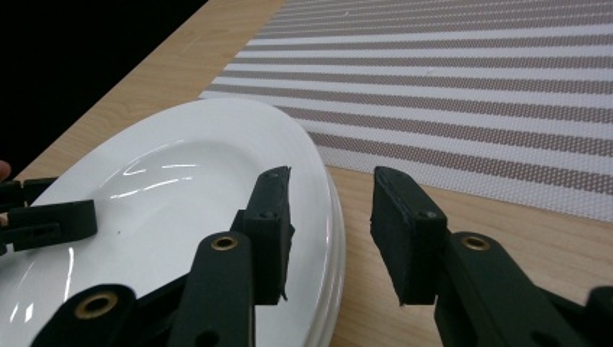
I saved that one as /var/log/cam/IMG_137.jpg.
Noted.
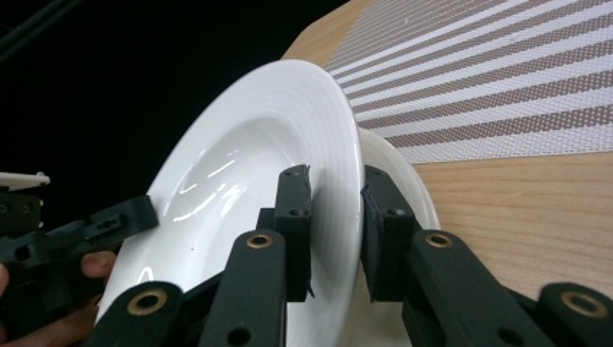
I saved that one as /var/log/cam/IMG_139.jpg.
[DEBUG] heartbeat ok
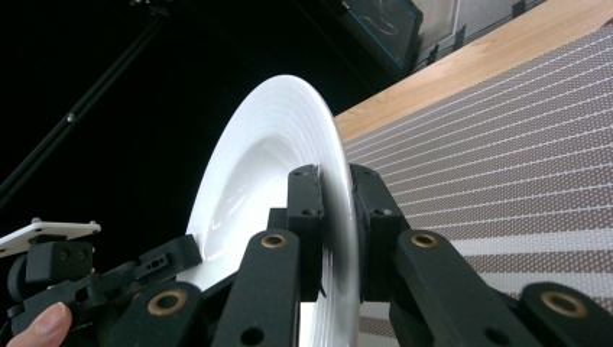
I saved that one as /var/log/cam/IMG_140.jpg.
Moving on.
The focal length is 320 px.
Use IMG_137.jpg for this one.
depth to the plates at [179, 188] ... 21.1 cm
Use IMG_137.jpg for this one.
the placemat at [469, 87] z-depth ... 21.0 cm
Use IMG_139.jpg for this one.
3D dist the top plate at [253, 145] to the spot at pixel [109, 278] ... 14.7 cm
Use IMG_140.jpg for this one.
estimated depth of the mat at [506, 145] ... 22.4 cm
